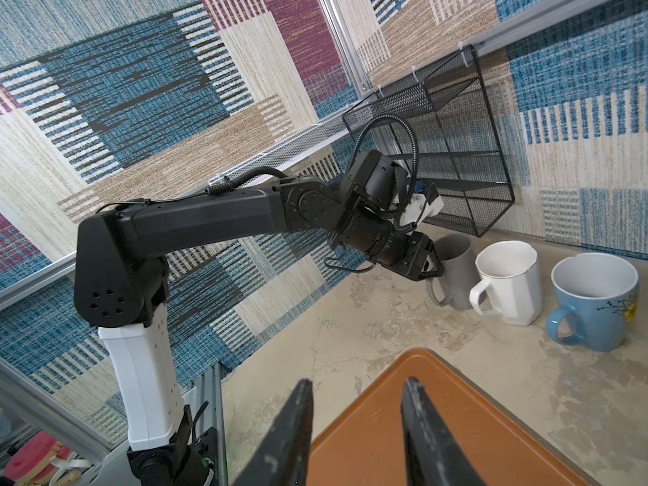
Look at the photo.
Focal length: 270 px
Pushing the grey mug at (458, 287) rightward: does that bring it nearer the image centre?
no

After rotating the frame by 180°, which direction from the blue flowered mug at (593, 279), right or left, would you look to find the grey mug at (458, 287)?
right

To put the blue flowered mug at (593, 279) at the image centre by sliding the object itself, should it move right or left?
left

